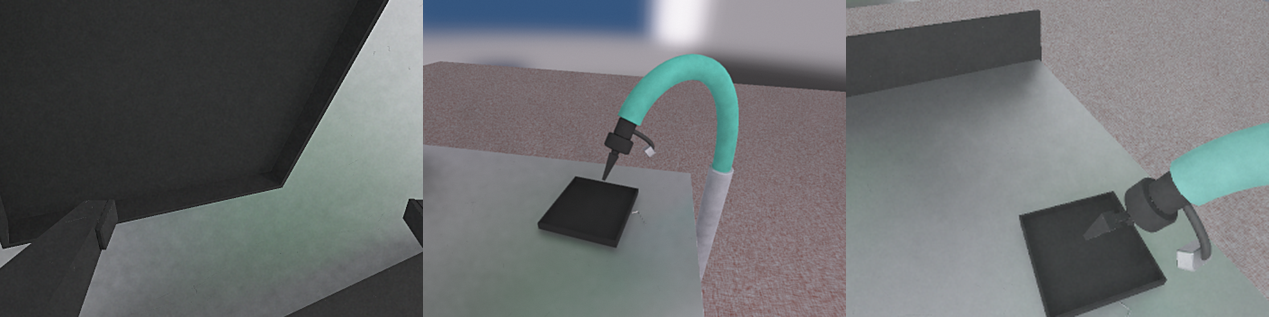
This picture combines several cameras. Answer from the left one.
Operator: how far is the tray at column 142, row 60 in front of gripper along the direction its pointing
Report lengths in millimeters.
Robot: Around 99 mm forward.
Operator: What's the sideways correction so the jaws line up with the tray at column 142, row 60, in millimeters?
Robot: Roughly 59 mm to the left.
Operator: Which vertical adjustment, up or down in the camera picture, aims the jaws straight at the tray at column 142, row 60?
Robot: Nudge it up.
